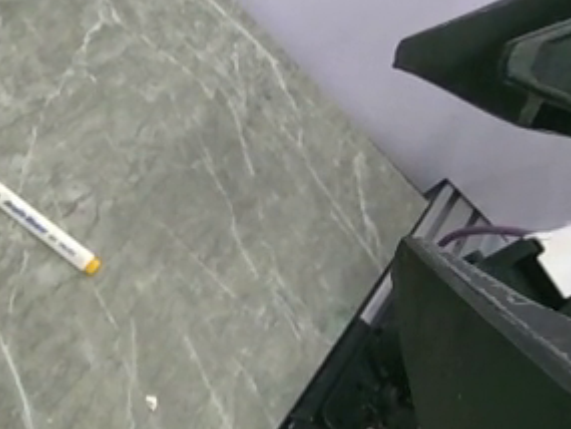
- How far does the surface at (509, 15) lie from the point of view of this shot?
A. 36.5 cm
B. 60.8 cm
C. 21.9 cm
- A
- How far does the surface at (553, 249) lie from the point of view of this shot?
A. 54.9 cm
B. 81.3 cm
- A
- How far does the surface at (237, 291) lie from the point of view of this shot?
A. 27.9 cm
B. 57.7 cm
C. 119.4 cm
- B
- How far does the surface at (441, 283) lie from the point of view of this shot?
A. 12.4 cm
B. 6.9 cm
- A
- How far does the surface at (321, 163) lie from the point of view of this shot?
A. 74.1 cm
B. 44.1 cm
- A
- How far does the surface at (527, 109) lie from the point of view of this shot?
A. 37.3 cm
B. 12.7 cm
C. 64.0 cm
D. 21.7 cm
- A
